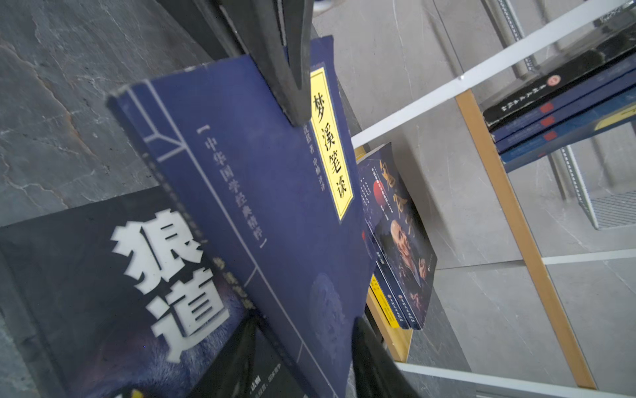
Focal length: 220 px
(1) Suppose a depth sensor read the white bar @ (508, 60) as exactly as far away as the navy book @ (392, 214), and the reading for the navy book was accurate. Was the reading for the white bar too low or too high?
[A] too low
[B] too high
Solution: [B]
(2) If the camera were rotated 180 degrees about its viewing axis, would the white bar appear to the right of the gripper?
[A] no
[B] yes
Solution: [A]
(3) Swiping the white bar away from the gripper: right or left, from the camera's view?
[A] right
[B] left
Solution: [A]
(4) Would the camera flash's light be stronger by the time it reached the navy book than at the white bar?
[A] yes
[B] no
Solution: [B]
